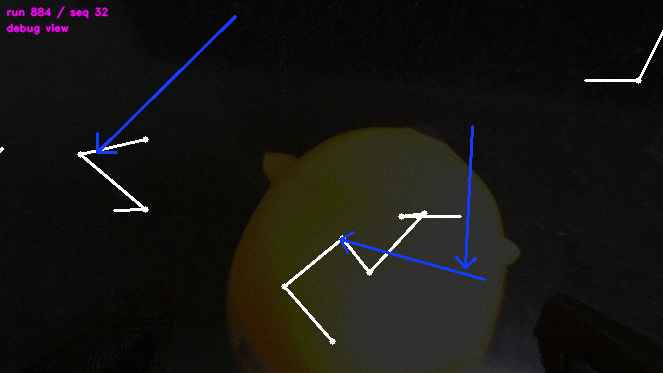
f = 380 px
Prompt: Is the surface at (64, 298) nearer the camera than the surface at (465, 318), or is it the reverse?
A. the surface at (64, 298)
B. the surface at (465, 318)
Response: B. the surface at (465, 318)

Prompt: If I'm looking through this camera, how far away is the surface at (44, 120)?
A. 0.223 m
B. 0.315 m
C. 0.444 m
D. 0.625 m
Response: A. 0.223 m

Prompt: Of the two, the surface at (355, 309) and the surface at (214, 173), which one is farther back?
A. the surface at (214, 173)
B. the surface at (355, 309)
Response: A. the surface at (214, 173)

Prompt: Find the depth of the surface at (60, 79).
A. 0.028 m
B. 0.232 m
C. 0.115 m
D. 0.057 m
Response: B. 0.232 m

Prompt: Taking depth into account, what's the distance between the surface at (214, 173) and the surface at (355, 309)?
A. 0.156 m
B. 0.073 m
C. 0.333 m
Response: A. 0.156 m

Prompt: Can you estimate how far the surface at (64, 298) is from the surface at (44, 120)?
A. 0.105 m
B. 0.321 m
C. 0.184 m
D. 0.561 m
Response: A. 0.105 m

